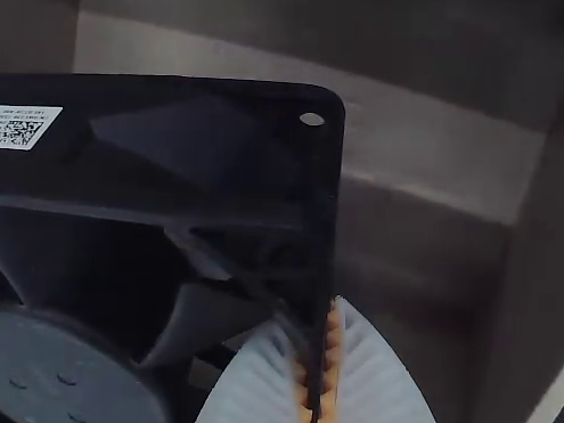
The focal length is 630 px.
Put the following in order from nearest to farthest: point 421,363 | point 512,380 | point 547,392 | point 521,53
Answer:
point 547,392
point 512,380
point 521,53
point 421,363

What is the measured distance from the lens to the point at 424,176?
19.4 centimetres

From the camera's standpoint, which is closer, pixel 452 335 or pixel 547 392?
pixel 547 392

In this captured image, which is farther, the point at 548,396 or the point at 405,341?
the point at 405,341

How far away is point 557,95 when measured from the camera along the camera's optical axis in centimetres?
16.8

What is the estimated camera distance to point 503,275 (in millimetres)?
187

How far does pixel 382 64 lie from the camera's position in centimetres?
18.2

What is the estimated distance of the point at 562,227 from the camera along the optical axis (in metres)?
0.139

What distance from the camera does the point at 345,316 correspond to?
12.6 cm

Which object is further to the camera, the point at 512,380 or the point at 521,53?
the point at 521,53

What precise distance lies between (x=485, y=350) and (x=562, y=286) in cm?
5.8

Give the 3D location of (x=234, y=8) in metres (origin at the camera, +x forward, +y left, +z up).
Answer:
(0.187, 0.015, 0.064)

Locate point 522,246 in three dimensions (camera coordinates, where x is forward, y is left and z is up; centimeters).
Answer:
(17.4, -7.1, -1.0)

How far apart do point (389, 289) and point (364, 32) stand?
89 mm

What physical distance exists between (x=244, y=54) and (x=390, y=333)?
0.104m

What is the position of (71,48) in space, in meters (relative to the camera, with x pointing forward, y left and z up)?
(0.208, 0.077, 0.059)

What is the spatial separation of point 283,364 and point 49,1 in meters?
0.142

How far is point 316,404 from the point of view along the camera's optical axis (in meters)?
0.112

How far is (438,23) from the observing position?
0.560 feet

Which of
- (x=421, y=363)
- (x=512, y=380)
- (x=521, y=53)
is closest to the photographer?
(x=512, y=380)

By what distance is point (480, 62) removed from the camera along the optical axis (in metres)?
0.172

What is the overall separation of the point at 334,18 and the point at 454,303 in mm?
105

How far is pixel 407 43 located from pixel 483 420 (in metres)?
0.109
